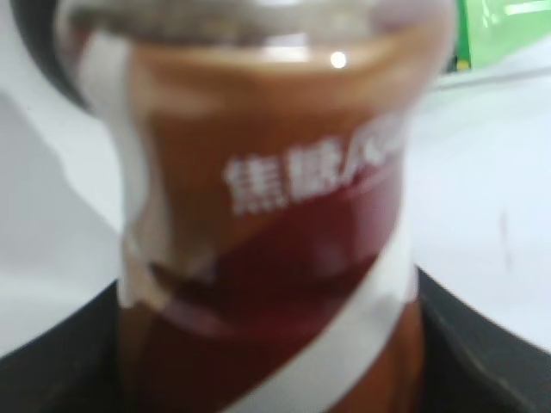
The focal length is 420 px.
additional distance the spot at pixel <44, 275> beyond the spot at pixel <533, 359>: 8.0 centimetres.
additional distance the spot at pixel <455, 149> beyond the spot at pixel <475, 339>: 14.6 centimetres.
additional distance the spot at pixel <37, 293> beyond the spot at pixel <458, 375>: 7.6 centimetres.
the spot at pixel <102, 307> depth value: 8.7 centimetres.
